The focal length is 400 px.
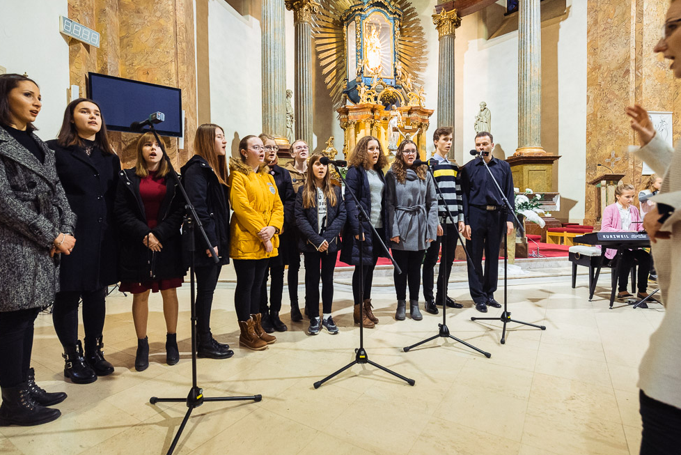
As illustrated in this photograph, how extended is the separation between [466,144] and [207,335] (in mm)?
11913

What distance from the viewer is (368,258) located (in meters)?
3.60

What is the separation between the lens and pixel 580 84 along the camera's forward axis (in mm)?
10349

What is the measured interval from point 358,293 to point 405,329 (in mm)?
535

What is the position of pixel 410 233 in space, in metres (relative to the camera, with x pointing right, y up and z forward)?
(0.65, -0.06, 3.69)

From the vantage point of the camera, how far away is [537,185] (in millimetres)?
9542

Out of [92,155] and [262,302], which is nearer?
[92,155]

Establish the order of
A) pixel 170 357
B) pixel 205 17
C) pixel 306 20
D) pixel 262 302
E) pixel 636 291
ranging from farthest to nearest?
pixel 306 20, pixel 205 17, pixel 636 291, pixel 262 302, pixel 170 357

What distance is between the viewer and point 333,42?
1230 cm

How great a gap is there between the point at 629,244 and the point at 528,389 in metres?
2.70

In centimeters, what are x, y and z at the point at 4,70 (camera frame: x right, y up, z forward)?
(-313, 147, 366)

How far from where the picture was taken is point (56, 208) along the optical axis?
2157mm

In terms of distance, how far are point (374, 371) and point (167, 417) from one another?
1262mm

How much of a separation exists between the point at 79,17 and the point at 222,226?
3.91 m

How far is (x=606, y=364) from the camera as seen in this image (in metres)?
2.76

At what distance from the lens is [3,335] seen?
1993 millimetres

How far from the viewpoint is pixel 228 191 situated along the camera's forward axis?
3089 millimetres

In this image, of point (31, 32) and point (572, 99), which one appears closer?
point (31, 32)

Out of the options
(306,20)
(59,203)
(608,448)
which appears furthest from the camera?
(306,20)

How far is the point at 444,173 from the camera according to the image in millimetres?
4055

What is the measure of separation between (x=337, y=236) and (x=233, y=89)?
310 inches

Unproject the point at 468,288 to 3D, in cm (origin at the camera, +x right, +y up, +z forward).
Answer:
(169, -81, 525)

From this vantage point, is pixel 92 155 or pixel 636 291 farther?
pixel 636 291
